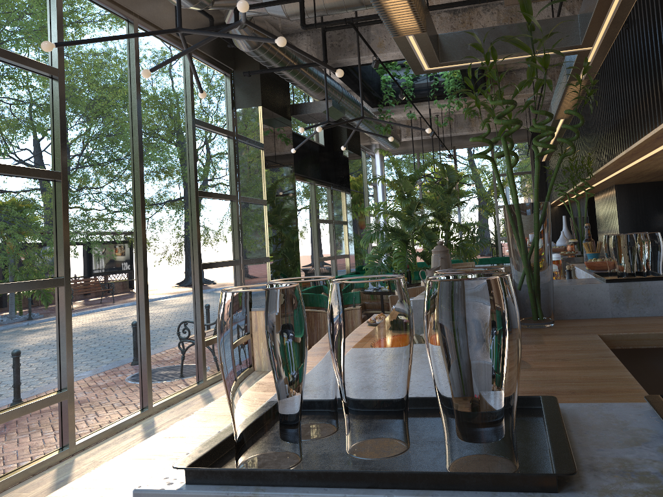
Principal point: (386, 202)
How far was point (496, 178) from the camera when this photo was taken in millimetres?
2514

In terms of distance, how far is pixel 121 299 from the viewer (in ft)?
16.7

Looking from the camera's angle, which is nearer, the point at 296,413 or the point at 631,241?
the point at 296,413

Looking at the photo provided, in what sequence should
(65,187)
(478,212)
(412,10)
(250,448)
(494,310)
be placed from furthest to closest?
(478,212) → (65,187) → (412,10) → (250,448) → (494,310)

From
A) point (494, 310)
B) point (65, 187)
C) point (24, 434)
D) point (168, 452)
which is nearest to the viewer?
point (494, 310)

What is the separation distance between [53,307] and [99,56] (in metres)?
2.20

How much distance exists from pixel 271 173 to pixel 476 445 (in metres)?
7.11

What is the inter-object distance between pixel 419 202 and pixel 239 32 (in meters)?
6.25

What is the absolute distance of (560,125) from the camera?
4806 mm

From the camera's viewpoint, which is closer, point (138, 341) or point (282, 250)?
point (138, 341)

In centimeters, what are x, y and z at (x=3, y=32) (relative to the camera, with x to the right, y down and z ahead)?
(-273, -121, 410)

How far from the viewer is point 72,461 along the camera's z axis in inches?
166

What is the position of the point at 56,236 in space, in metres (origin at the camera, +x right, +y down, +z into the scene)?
(-2.54, 0.26, 4.42)

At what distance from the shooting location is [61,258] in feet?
14.5

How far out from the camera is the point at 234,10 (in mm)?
4998

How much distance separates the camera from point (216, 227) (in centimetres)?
685

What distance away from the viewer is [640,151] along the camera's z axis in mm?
4614

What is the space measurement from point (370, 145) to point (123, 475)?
13703mm

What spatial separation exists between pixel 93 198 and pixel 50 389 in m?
1.53

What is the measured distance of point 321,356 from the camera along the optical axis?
0.75 meters

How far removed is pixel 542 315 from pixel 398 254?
8226 mm

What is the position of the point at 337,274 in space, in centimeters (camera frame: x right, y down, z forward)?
(-94, 139, 1116)

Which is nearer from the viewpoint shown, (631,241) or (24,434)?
(631,241)
